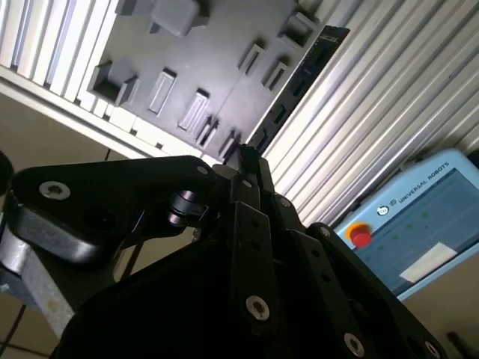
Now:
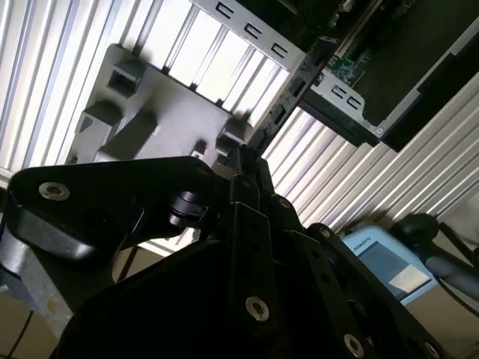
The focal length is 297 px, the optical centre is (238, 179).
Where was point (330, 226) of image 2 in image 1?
[395, 156]
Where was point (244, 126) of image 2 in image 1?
[308, 22]
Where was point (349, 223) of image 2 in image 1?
[418, 151]
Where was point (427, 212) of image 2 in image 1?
out of view
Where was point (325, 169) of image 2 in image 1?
[396, 82]
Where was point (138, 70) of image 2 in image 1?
out of view
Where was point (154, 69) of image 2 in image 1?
out of view
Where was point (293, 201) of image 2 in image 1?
[355, 125]
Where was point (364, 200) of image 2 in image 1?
[437, 123]
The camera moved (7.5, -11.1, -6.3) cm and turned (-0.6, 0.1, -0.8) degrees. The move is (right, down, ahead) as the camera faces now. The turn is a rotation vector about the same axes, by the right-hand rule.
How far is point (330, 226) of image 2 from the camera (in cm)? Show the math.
Same point in image 1: (395, 156)
Lens distortion: small
Corrected for the turn = (395, 156) rotated by (0.6, -0.1, 0.8) degrees = (395, 155)
Shift in y = 155 - 226 = -71 px
Pixels from centre = 155 - 179 = -24 px
Depth = (focal length · move down - pixels from centre · move ahead) / shift = (297 · (-11.1) - (-24) · (-6.3)) / (-71) = (-3296.7 - 151.2) / (-71) = -3447.9 / (-71) = 48.6 cm
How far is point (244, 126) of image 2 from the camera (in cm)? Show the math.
Same point in image 1: (308, 22)
Lens distortion: small
Corrected for the turn = (308, 22) rotated by (0.6, -0.1, 0.8) degrees = (310, 19)
Shift in y = 19 - 126 = -107 px
Pixels from centre = 19 - 179 = -160 px
Depth = (focal length · move down - pixels from centre · move ahead) / shift = (297 · (-11.1) - (-160) · (-6.3)) / (-107) = (-3296.7 - 1008) / (-107) = -4304.7 / (-107) = 40.2 cm
